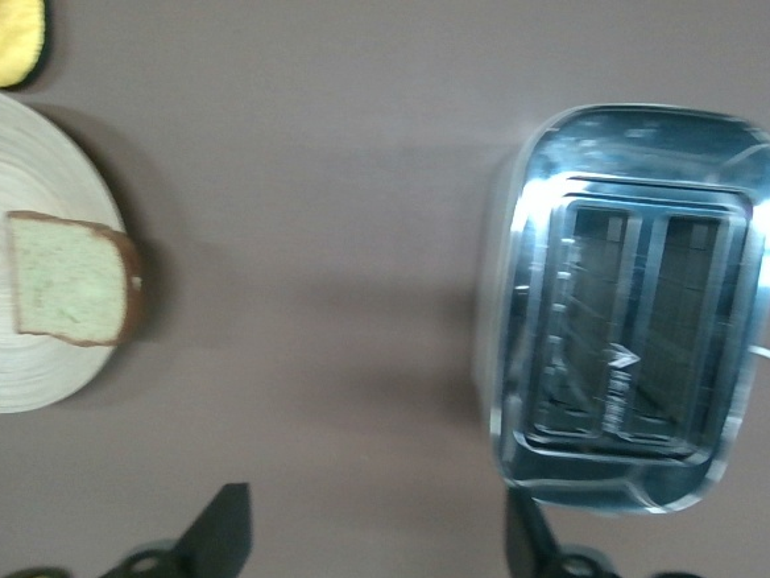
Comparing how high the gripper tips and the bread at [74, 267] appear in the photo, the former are lower.
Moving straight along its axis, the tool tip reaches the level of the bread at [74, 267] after 30.0 centimetres.
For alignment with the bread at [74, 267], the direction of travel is left.
